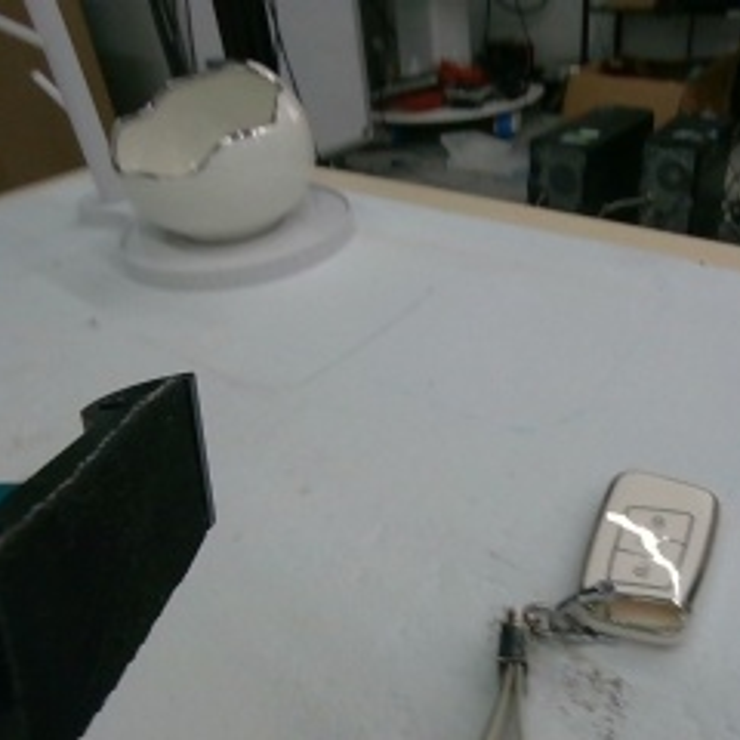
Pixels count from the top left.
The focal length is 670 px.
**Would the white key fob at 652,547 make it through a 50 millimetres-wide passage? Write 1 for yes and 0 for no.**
1

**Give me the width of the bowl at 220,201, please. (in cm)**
12.2 centimetres

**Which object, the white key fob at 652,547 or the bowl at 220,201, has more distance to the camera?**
the bowl

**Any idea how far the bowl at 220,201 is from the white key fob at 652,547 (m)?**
0.341 metres

